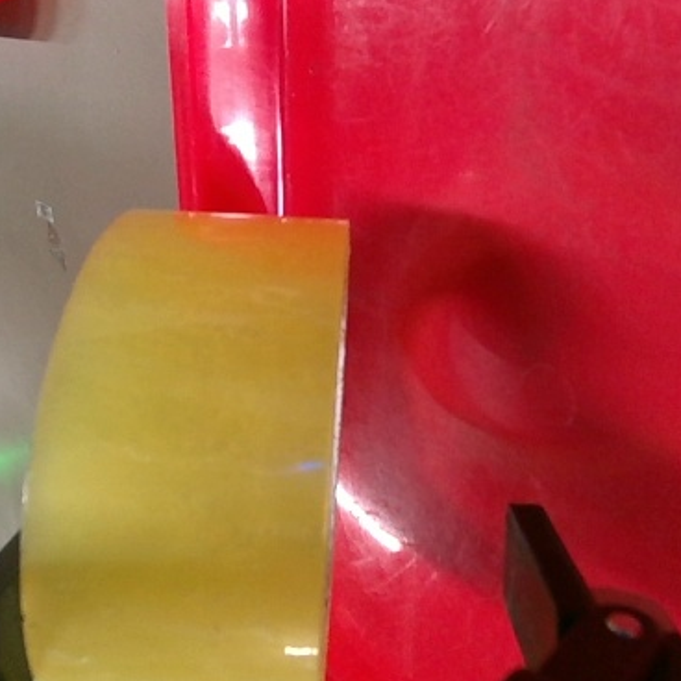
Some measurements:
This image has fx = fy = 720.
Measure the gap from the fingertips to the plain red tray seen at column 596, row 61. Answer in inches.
4.7
